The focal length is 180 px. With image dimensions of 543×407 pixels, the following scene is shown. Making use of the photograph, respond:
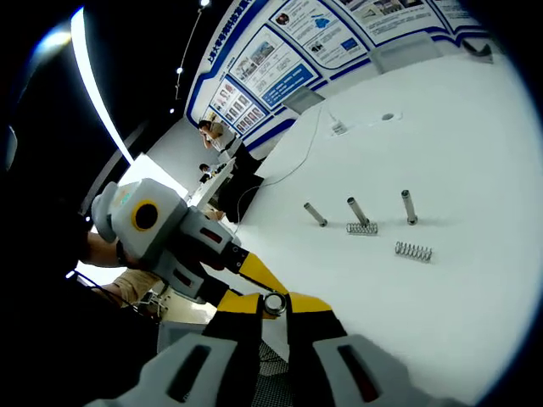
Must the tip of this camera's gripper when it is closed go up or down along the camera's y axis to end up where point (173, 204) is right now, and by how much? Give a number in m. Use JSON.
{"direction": "up", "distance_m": 0.067}

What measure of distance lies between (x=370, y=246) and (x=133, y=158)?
5003mm

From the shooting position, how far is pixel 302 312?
78 mm

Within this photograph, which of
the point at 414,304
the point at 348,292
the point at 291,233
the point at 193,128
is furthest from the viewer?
the point at 193,128

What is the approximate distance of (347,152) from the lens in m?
0.42

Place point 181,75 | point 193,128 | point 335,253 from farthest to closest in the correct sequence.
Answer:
point 193,128, point 181,75, point 335,253

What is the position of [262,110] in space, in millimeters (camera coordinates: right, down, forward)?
(-216, -1730, 2764)

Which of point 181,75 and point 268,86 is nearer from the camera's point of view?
point 268,86

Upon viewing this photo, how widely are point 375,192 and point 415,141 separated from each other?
156 millimetres

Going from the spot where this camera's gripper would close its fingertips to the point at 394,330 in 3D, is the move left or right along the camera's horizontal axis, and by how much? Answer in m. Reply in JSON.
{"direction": "right", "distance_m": 0.128}

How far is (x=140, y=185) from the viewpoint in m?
0.11

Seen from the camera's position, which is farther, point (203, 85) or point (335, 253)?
point (203, 85)

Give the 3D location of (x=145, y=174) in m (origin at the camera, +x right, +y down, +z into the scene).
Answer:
(-3.167, -0.879, 3.481)

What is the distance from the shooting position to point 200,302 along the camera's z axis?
0.13 meters

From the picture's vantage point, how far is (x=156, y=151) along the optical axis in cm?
364.7

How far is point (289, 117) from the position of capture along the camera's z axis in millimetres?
2646

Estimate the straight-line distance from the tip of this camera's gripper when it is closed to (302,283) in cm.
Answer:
16.6

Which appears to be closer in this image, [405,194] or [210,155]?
[405,194]

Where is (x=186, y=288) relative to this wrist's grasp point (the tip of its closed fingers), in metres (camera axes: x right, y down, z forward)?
(-0.082, 0.008, 0.008)

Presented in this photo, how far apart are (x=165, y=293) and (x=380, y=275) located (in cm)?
464.8

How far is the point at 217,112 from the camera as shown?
3307mm

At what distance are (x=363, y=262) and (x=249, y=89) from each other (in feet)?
10.13

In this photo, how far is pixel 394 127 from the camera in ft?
1.10

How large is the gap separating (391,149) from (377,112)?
0.23m

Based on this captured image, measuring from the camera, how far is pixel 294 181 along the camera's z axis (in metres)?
0.53

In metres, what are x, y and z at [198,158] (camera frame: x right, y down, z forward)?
(-1.993, -1.342, 4.260)

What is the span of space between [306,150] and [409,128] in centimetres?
38.5
